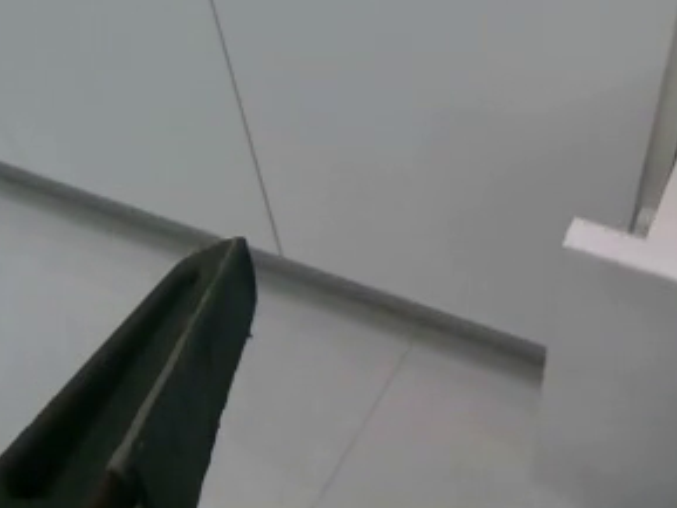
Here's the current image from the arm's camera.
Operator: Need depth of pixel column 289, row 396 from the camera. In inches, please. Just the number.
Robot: 35.5
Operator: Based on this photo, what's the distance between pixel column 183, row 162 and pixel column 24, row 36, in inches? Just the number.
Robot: 7.5
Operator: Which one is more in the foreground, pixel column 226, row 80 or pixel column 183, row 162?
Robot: pixel column 226, row 80
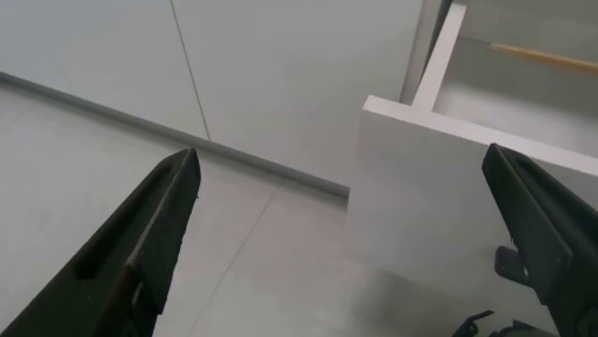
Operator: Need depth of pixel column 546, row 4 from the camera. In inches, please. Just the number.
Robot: 21.7
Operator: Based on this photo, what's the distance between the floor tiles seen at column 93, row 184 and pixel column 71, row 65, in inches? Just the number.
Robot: 10.3
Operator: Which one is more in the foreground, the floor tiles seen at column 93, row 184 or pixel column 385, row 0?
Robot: pixel column 385, row 0
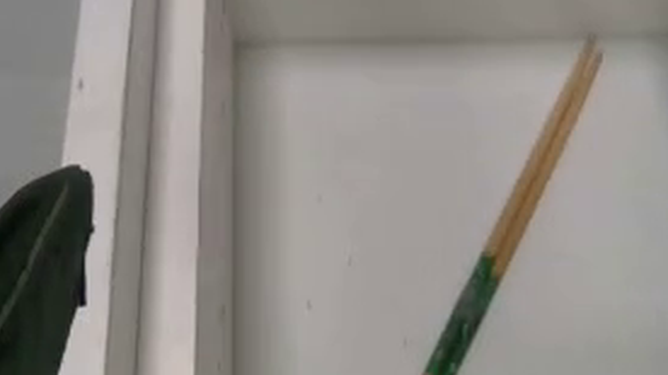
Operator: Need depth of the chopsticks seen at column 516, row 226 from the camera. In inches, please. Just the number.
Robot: 16.6
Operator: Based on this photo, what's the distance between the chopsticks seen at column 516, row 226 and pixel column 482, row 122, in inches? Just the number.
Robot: 2.6
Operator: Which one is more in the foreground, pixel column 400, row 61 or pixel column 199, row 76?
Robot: pixel column 199, row 76
